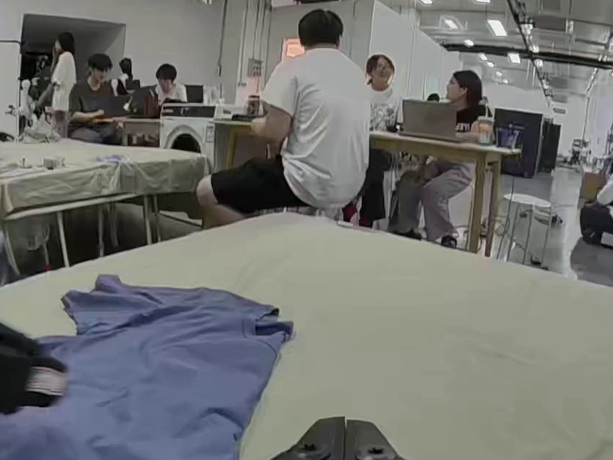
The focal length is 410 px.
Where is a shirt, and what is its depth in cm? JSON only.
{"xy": [320, 87], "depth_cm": 154.2}
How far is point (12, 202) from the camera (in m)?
1.151
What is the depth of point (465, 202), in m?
2.675
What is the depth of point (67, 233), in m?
1.665
